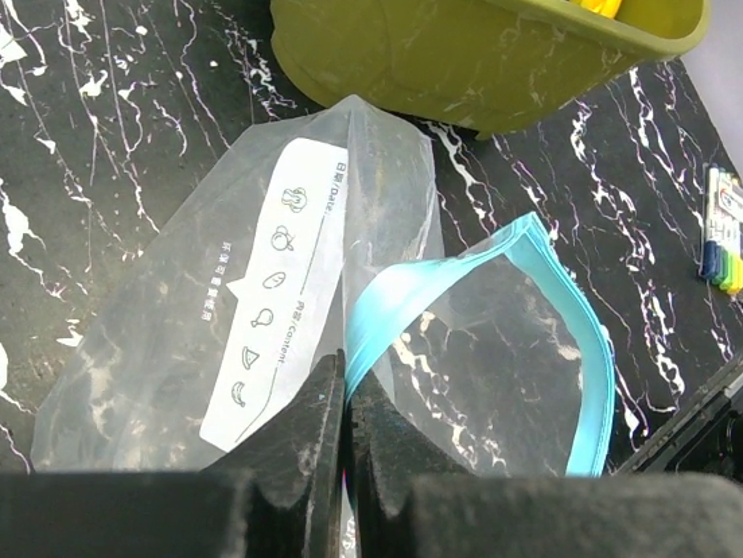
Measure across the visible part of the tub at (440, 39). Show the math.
Physical size ≈ 26.2 cm
Edge pixels: (275, 54), (681, 54)
Size in pixels = 681 - 275 = 406 px
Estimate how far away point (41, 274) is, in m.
0.316
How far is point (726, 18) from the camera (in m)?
0.663
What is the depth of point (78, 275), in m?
0.326
